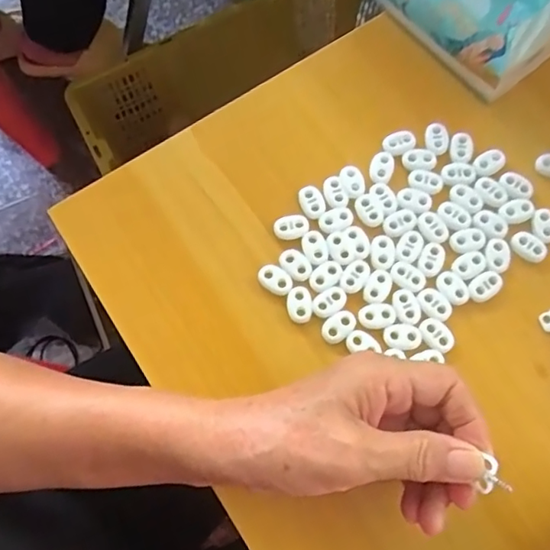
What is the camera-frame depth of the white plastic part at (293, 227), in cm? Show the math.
Edges: (273, 227), (309, 227)
True span across the view ≈ 2.3 cm
Span in pixels = 309 - 273 = 36 px
Focal length ≈ 540 px
Distance from the camera = focal length * true span / span in pixels = 540 * 2.3 / 36 = 34.5 cm
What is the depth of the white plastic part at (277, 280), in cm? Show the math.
Edges: (260, 269), (289, 291)
True span across the view ≈ 2.3 cm
Span in pixels = sqrt((289 - 260)^2 + (291 - 269)^2) = 36 px
Distance from the camera = focal length * true span / span in pixels = 540 * 2.3 / 36 = 34.5 cm
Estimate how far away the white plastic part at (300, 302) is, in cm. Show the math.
Edges: (299, 286), (299, 323)
True span across the view ≈ 2.3 cm
Span in pixels = 323 - 286 = 37 px
Distance from the camera = focal length * true span / span in pixels = 540 * 2.3 / 37 = 33.6 cm
